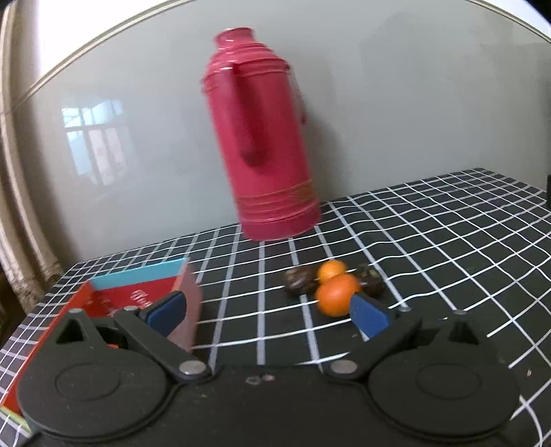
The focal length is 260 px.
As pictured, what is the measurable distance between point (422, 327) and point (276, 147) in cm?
33.0

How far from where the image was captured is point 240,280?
332 millimetres

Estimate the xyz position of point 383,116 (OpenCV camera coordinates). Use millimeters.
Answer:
(247, -256, 477)

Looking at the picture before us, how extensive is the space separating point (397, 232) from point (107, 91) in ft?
2.143

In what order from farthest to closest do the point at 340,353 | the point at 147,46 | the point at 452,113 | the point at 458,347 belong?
the point at 452,113 > the point at 147,46 > the point at 340,353 > the point at 458,347

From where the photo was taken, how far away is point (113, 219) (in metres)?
0.546

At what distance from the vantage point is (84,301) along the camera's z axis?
10.58 inches

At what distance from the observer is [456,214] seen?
33.5 centimetres

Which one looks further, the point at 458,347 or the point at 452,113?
the point at 452,113

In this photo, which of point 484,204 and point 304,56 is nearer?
point 484,204

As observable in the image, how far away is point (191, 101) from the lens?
461 mm

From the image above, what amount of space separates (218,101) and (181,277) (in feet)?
0.835

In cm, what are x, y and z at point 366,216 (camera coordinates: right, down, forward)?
(16.2, -2.9, 41.2)

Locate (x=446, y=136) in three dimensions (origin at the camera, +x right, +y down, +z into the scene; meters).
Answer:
(0.435, -0.239, 0.488)

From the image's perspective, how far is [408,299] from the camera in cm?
21.8

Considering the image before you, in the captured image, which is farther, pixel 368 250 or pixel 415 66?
pixel 415 66

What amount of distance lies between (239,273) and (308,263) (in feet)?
0.314

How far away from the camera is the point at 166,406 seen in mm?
44

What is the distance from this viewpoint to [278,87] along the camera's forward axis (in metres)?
0.338

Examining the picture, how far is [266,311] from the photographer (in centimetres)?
26.4

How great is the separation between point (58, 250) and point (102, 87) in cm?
47.9

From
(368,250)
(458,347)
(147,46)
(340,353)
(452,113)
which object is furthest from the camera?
(452,113)

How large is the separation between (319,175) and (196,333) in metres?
0.399
